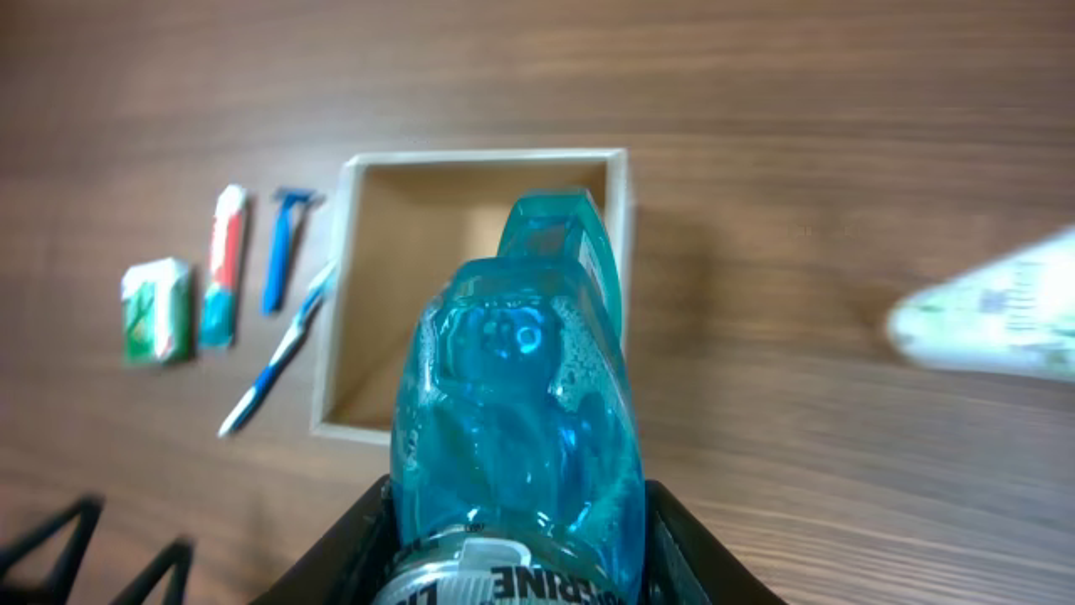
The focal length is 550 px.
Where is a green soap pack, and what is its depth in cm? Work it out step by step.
Position in the image: (155, 288)
Endpoints: (156, 261), (156, 362)
Span in the image = 362 - 261 = 101 px
Real span ≈ 9.3 cm
Depth = focal length · real span / span in the image = 550 · 9.3 / 101 = 50.6 cm
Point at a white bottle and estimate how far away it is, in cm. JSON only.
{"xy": [986, 321], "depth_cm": 25.2}
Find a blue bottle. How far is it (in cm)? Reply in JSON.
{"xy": [516, 464], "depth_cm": 7.6}
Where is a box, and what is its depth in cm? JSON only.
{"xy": [420, 204], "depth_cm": 45.7}
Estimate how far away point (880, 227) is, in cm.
37.8
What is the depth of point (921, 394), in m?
0.357
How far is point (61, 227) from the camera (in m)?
0.575
